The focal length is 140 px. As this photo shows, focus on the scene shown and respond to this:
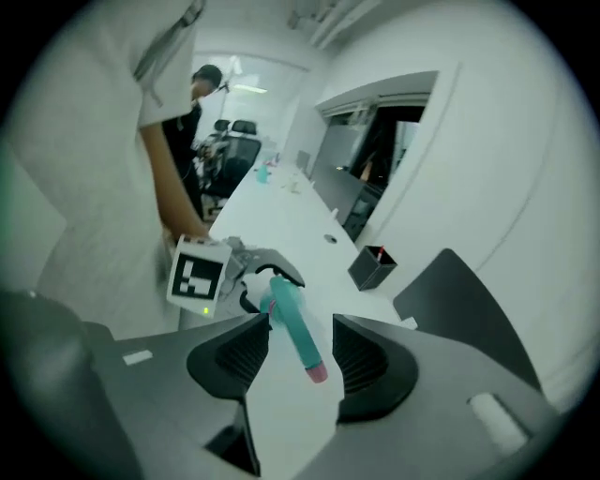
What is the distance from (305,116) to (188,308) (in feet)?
8.978

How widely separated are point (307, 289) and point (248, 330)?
313mm

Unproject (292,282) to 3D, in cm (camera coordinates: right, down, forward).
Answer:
(-1.3, 6.9, 23.3)

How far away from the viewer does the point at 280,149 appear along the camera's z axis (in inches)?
88.23

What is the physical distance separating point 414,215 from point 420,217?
0.030 meters

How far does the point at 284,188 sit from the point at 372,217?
1.989 ft

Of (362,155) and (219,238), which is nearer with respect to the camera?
(219,238)

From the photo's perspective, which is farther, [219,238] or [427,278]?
[219,238]

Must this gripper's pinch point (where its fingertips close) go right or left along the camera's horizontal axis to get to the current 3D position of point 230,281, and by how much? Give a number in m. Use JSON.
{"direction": "left", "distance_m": 0.089}

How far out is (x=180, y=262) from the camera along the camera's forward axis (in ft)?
0.406

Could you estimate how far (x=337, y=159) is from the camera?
1673 millimetres

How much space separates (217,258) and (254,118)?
9.250 ft

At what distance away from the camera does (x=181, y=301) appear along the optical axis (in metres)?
0.127

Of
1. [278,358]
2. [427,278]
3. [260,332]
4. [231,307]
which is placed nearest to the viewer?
[260,332]

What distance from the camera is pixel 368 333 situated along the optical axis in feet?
0.217

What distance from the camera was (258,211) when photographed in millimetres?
619

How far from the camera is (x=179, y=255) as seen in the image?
123 mm

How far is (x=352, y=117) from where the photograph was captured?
1.115m

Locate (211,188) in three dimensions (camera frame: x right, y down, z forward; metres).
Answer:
(-1.044, -0.623, 1.443)

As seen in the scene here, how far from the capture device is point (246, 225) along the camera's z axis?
515 millimetres

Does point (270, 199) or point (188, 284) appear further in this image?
point (270, 199)

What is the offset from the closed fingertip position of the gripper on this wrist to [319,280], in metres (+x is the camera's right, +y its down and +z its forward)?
(0.063, 0.063, 0.303)

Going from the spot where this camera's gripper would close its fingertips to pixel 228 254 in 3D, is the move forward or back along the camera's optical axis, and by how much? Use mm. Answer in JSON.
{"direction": "forward", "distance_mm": 48}

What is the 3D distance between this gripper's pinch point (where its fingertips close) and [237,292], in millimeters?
123

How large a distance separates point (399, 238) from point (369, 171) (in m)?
1.008

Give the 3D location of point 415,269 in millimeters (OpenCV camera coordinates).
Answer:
(496, 119, 504)

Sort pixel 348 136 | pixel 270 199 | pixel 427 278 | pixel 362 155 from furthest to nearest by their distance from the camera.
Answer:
pixel 348 136 → pixel 362 155 → pixel 270 199 → pixel 427 278
